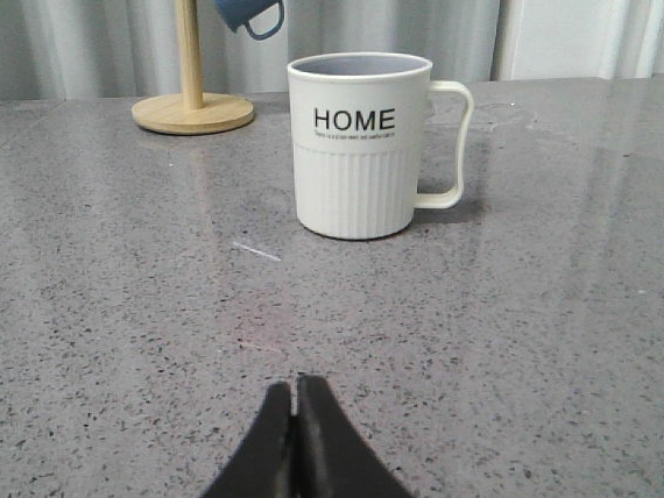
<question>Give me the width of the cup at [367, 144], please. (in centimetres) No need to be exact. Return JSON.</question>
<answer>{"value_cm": 10}</answer>
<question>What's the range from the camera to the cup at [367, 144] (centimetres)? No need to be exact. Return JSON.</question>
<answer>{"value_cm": 32}</answer>
